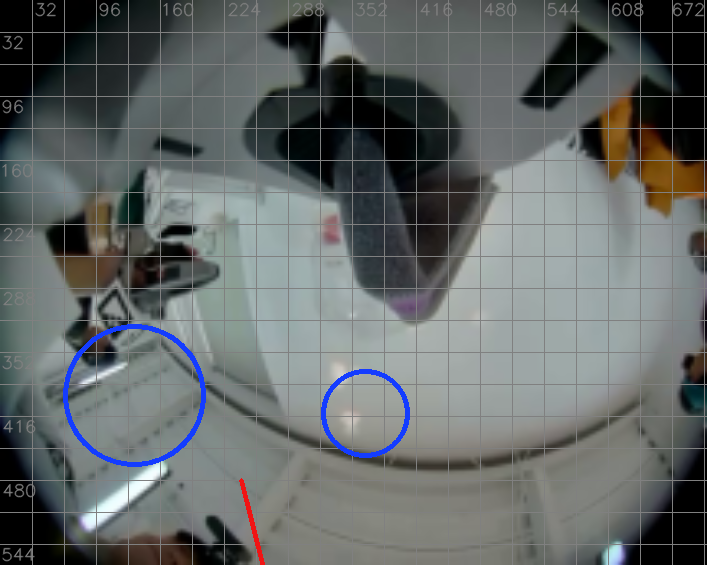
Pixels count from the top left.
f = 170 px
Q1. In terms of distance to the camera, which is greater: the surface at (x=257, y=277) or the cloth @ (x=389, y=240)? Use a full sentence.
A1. Depth comparison of the surface at (x=257, y=277) and the cloth @ (x=389, y=240): the farther is the surface at (x=257, y=277).

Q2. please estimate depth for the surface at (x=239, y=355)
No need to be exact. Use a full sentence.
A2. The z-distance from the camera to the surface at (x=239, y=355) is 1585mm.

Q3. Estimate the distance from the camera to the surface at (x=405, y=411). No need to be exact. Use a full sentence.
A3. The surface at (x=405, y=411) has a depth from the camera of 844mm.

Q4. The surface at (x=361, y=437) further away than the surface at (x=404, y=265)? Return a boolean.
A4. true

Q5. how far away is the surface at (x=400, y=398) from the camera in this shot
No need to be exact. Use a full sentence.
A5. The surface at (x=400, y=398) appears at a camera distance of 837mm.

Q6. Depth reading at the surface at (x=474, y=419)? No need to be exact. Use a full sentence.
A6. Seen from the camera, the surface at (x=474, y=419) lies at a depth of 722mm.

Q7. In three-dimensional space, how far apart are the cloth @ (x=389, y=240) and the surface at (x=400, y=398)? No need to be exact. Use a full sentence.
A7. The Euclidean distance from the cloth @ (x=389, y=240) to the surface at (x=400, y=398) measures 1070mm.

